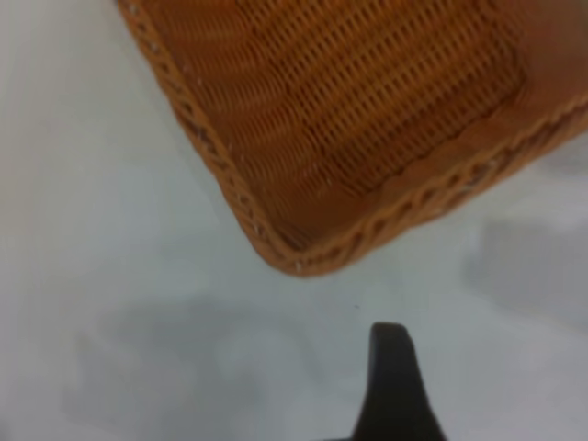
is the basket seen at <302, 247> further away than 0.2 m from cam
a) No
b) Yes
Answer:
b)
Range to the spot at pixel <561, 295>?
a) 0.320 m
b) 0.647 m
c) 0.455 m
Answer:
a)
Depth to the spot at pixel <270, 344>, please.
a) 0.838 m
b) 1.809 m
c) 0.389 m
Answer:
c)
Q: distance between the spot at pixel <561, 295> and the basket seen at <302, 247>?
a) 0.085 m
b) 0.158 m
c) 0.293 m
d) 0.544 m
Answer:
b)
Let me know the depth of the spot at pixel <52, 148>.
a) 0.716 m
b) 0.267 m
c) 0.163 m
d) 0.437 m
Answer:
d)
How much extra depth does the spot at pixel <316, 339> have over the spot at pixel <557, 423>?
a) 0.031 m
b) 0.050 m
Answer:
b)
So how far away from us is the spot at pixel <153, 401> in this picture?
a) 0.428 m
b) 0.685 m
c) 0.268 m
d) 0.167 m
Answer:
a)
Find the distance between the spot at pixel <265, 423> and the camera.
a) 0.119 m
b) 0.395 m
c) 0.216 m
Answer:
b)
